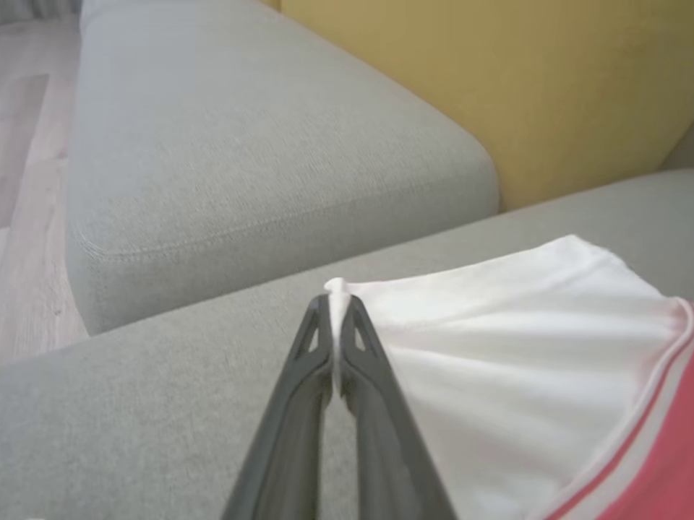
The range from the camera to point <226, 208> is 364 millimetres.
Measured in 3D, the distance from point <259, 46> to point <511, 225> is 615 millimetres.
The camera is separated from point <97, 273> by 329 millimetres.
